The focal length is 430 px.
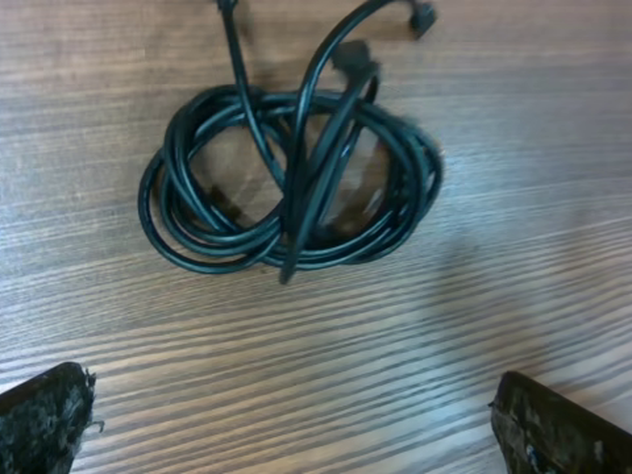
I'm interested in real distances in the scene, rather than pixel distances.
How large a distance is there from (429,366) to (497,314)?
6.3cm

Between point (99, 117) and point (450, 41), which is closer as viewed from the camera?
point (99, 117)

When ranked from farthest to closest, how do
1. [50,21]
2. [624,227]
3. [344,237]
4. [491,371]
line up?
[624,227] → [491,371] → [344,237] → [50,21]

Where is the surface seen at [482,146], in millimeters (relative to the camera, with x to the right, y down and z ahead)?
(110, -60, 288)

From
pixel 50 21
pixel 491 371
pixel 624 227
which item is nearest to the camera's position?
pixel 50 21

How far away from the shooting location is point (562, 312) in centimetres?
32.7

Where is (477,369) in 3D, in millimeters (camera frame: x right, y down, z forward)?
(112, 93, 302)

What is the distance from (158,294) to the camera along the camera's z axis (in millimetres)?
221

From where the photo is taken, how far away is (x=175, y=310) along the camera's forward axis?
0.739 ft

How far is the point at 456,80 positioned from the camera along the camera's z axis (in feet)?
0.91

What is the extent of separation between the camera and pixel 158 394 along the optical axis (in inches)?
8.88

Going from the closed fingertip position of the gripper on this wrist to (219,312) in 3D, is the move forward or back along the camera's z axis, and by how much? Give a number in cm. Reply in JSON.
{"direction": "forward", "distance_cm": 13.9}

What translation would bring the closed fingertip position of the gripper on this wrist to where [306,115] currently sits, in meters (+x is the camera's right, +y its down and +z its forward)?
(0.001, -0.083, 0.077)

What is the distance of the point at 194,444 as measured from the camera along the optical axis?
23.5 cm

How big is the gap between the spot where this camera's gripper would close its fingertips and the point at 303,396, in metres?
0.17

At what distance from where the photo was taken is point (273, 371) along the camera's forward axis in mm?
248

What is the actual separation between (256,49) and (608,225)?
0.29 m

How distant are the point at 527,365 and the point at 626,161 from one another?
175mm

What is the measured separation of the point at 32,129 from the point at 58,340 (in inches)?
4.06

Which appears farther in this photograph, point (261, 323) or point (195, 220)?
point (261, 323)

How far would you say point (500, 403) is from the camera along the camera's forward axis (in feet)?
0.32

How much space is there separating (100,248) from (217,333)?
3.01 inches

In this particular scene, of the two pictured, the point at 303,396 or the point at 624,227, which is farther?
the point at 624,227

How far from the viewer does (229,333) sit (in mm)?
237

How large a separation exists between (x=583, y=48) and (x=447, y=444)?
298mm

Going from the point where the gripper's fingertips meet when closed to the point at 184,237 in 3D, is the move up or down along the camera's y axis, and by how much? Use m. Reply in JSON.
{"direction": "up", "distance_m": 0.034}

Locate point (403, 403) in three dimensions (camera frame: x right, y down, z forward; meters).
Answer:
(0.057, 0.110, 0.283)
